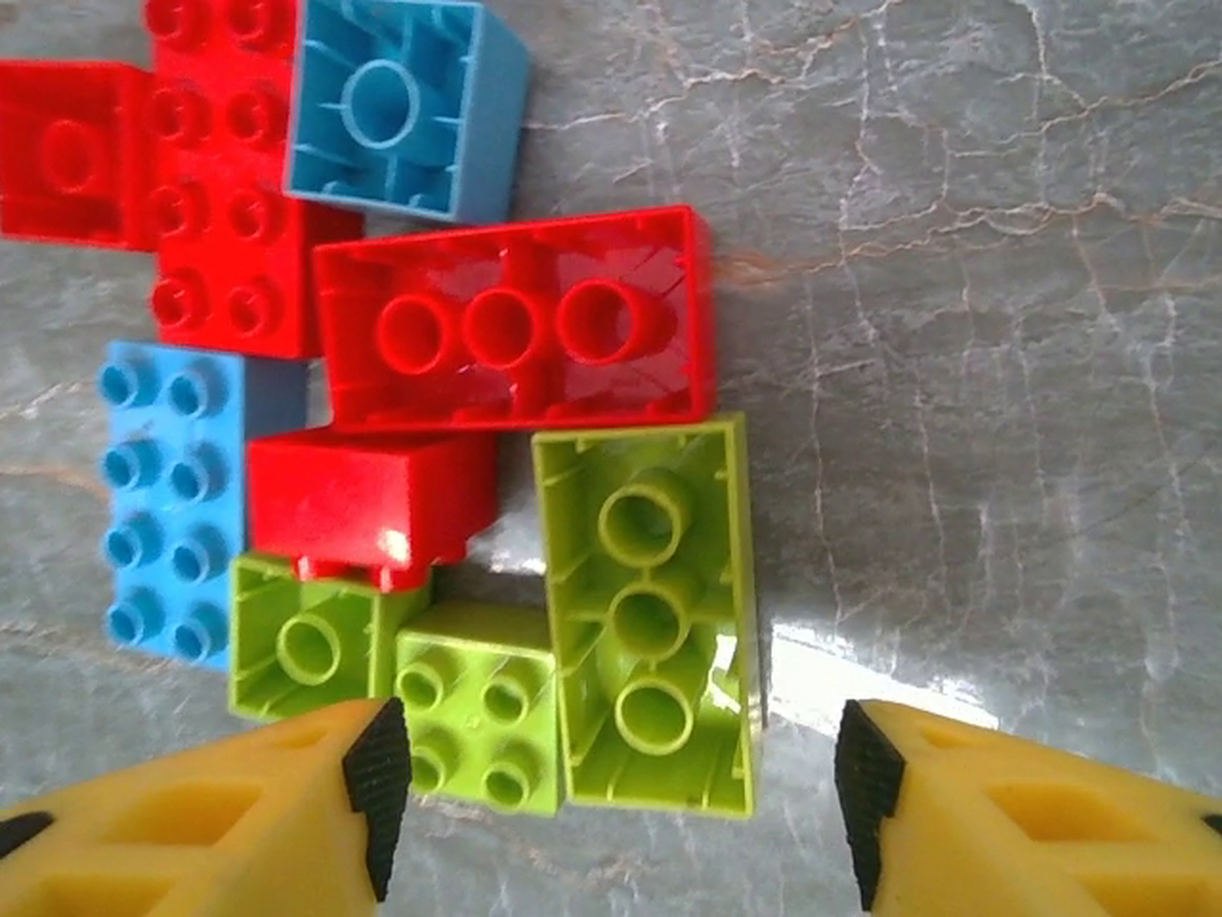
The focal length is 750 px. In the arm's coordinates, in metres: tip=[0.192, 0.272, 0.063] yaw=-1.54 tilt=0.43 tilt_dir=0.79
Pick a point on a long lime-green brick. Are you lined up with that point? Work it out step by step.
Long lime-green brick: pixel (646, 612)
Spot straight below the gripper: (674, 647)
Gap right in the image ≈ -0.006 m
Gap up in the image ≈ 0.003 m
Image right, in the arm's axes = (cos(yaw), sin(yaw)) = (cos(-1.54), sin(-1.54)) = (0.031, -1.000)
Image up, in the arm's axes = (-sin(yaw), cos(yaw)) = (1.000, 0.031)
Move = gap right · image right + gap up · image up = -0.006 · (0.031, -1.000) + 0.003 · (1.000, 0.031) = (0.003, 0.006) m
Goal = tip + move = (0.192, 0.272) + (0.003, 0.006) = (0.195, 0.278) m
Length of the move = √(0.003² + 0.006²) = 0.007 m
Lined up (within 0.02 m)? 0.007 < 0.02, so yes
